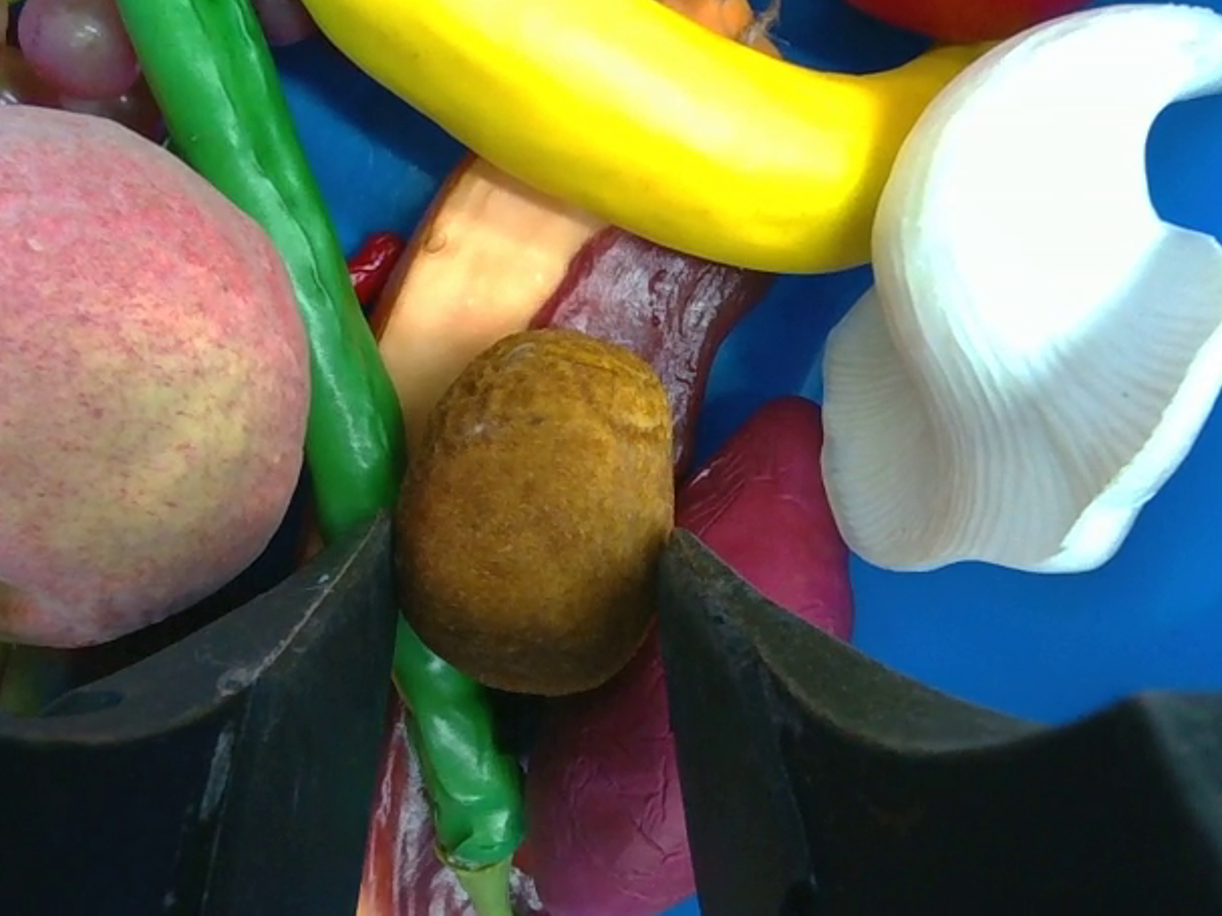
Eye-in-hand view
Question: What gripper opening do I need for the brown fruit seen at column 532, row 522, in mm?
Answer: Around 42 millimeters.

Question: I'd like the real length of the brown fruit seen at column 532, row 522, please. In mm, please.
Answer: Around 59 millimeters.

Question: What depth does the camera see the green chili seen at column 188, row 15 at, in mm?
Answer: Around 129 millimeters.

